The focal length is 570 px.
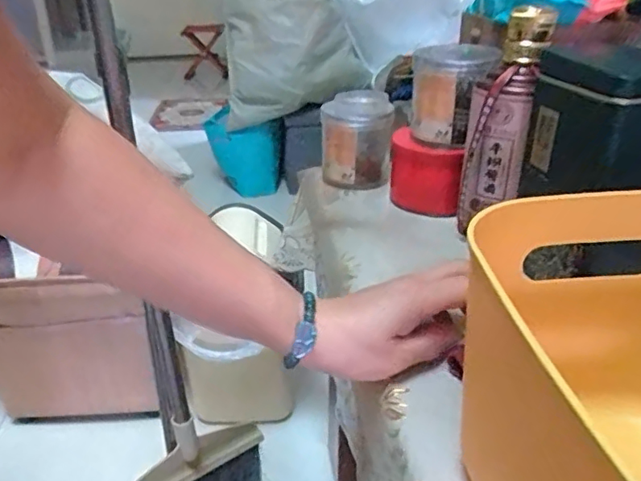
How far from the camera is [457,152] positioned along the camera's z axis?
569 millimetres

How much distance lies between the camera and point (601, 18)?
599 mm

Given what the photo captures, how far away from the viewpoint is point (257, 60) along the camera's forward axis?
6.029 ft

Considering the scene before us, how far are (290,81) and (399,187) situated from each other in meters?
1.29

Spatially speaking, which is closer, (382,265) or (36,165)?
(36,165)

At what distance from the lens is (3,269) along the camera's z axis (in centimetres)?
85.4

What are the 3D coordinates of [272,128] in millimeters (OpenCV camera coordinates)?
(-176, -405, 2059)

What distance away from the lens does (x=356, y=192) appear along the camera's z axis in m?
0.67

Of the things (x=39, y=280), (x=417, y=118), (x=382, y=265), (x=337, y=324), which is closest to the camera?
(x=337, y=324)

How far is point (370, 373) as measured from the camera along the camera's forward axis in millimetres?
373

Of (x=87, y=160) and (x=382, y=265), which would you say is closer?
(x=87, y=160)

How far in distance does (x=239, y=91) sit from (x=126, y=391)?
4.021ft

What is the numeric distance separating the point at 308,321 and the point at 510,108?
0.27 m

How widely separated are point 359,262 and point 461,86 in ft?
0.65

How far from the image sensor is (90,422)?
1.02 m

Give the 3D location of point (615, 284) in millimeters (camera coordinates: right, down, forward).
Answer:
(161, 24, 325)

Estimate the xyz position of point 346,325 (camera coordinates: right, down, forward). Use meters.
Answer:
(0.016, 0.055, 0.368)

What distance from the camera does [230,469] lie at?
709 millimetres

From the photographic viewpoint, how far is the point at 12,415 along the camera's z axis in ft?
3.29

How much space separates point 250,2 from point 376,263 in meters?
1.52

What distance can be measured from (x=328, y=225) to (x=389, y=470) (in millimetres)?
276

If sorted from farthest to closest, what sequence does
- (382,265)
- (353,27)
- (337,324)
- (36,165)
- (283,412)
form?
(353,27), (283,412), (382,265), (337,324), (36,165)

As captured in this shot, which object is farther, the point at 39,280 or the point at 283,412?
the point at 283,412
